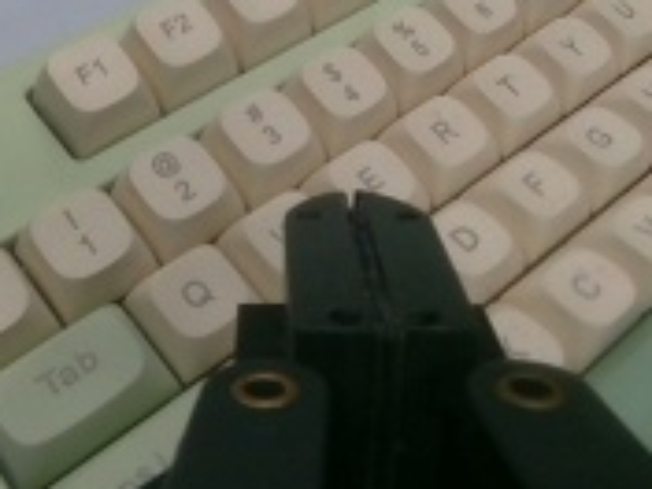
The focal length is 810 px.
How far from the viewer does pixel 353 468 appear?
7.8cm

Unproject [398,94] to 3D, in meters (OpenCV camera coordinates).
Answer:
(0.014, -0.029, 0.157)

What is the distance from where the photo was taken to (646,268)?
0.141m

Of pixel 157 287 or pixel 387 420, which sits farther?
pixel 157 287

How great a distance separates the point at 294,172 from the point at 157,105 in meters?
0.030

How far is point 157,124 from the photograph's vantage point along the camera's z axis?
0.486 ft

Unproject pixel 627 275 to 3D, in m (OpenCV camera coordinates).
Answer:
(0.051, 0.005, 0.141)

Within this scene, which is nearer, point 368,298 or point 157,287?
point 368,298

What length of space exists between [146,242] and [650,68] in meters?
0.109

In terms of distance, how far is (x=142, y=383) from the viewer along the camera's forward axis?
119 mm

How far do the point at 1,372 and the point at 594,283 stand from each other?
96 mm

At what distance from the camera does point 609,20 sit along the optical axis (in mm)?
174

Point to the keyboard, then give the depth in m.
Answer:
[631, 64], 0.174 m

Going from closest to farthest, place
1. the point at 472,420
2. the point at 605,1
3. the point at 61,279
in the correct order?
the point at 472,420
the point at 61,279
the point at 605,1

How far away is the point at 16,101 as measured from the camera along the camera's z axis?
147mm

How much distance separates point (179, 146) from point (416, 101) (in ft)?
0.161

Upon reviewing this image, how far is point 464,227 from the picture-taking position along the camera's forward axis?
141 millimetres

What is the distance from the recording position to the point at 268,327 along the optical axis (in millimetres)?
86
